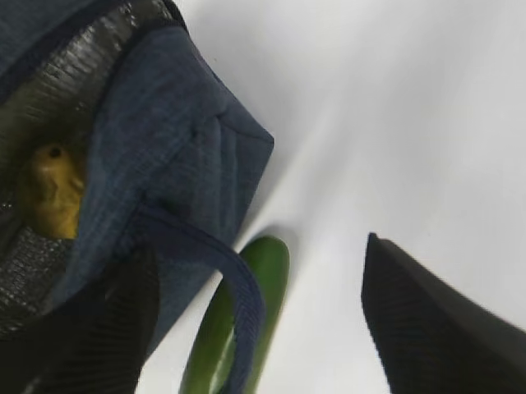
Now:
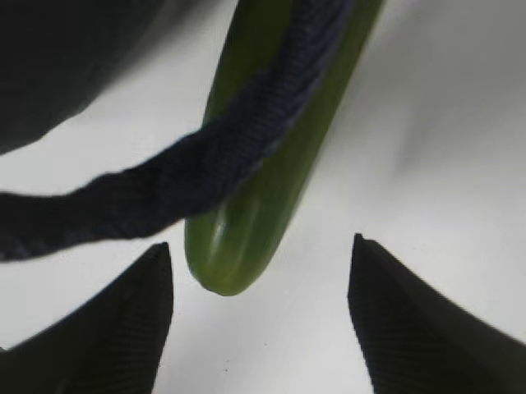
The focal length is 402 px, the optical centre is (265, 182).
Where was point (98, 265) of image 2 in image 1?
out of view
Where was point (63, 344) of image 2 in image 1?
on the gripper
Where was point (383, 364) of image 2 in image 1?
on the gripper
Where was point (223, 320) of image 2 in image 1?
out of view
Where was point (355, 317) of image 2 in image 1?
on the gripper
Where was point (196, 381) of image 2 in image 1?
out of view
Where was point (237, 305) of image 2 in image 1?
out of view
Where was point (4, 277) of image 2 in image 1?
out of view
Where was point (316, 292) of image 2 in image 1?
out of view
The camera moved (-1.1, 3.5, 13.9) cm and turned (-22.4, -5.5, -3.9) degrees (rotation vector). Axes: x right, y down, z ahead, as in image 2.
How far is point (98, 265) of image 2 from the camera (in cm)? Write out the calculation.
In image 1: out of view, so can't triangulate
Estimated depth ≈ 23.2 cm
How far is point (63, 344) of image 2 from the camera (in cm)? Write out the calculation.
In image 1: it moves with the camera, so can't triangulate
Estimated depth ≈ 6.9 cm
